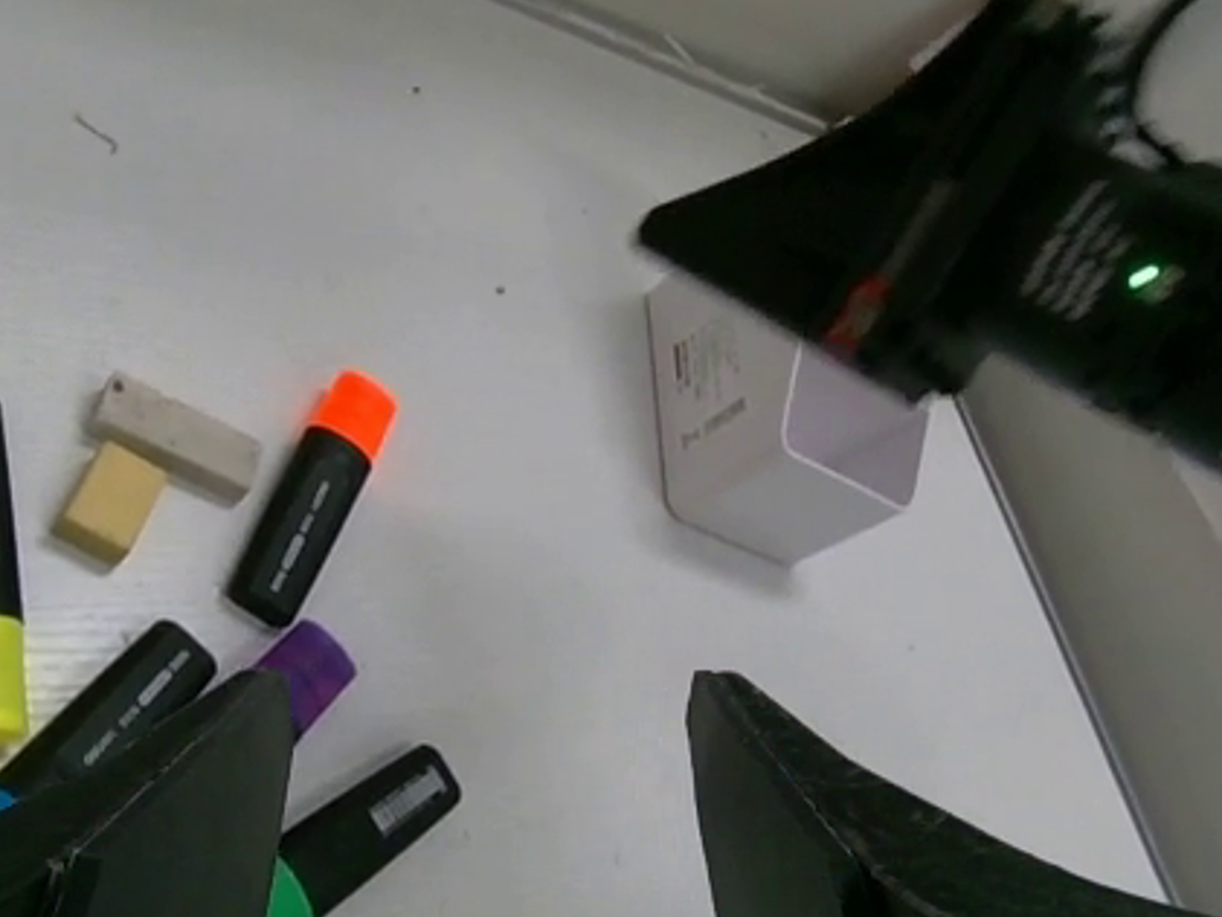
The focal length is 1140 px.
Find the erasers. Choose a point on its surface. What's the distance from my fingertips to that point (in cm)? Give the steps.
Where the fingertips would meet: pixel (485, 691), depth ≈ 14.9 cm
Erasers: pixel (146, 468), depth ≈ 35.7 cm
Forward = object depth - fingertip depth = 35.7 - 14.9 = 20.8 cm
Right of the fingertips ≈ -11.5 cm
Down from the fingertips ≈ -4.7 cm
Distance = √(forward² + right² + down²) = √(20.8² + (-11.5)² + (-4.7)²) = 24.2 cm
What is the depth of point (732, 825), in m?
0.12
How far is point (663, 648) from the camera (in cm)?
49.2
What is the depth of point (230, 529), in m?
0.38
